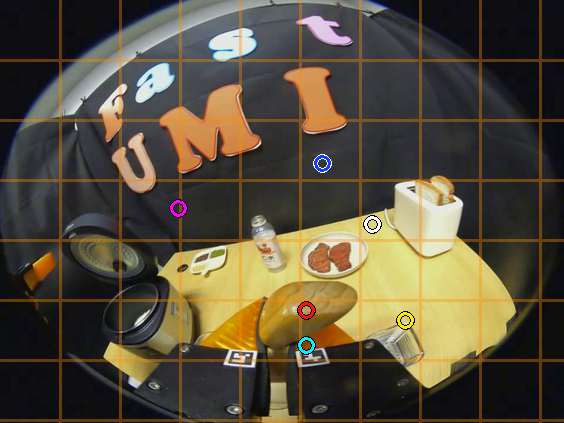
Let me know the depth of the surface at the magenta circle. 78.7 cm
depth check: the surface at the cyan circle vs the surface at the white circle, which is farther the surface at the white circle
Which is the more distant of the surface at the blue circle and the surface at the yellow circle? the surface at the blue circle
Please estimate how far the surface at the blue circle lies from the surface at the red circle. 66.0 cm
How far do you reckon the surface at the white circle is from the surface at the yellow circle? 42.5 cm
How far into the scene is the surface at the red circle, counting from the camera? 6.7 cm
